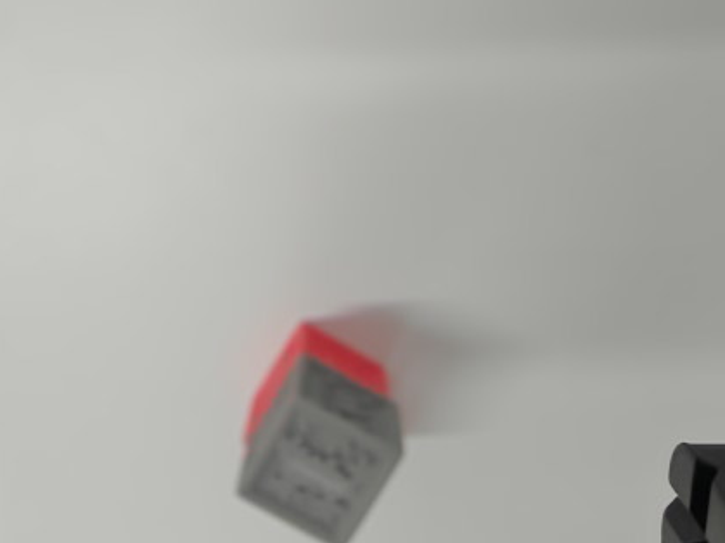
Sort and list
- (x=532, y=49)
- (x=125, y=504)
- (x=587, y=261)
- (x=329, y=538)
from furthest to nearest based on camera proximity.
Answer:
(x=125, y=504)
(x=587, y=261)
(x=532, y=49)
(x=329, y=538)

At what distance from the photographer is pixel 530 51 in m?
0.437

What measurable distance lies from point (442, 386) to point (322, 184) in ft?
0.424

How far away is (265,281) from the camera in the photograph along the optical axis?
18.35 inches

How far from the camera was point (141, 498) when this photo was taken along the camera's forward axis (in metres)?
0.499

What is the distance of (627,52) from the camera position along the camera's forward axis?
1.438ft

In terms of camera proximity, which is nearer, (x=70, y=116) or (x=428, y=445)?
(x=70, y=116)

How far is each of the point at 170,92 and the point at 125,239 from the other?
0.082 m

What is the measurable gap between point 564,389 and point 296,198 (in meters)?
0.180

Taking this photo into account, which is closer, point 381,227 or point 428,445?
point 381,227

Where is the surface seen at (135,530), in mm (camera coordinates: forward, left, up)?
(504, 129, -147)

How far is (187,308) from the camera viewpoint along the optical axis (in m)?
0.470

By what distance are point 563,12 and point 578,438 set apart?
0.229 meters

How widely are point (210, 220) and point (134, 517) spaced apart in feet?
0.587

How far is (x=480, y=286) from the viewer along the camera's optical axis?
1.537 ft

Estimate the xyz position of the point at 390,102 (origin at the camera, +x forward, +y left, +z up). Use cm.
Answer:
(44.3, -1.4, 8.6)

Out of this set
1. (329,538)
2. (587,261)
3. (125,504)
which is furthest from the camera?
(125,504)

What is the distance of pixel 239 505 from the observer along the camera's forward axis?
0.500 m

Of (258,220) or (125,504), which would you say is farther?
(125,504)

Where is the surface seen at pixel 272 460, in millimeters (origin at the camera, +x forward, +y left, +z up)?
(380, 39, -81)

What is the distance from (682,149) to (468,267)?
12.4cm

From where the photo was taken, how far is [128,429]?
487mm

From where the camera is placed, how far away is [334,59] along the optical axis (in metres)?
0.437
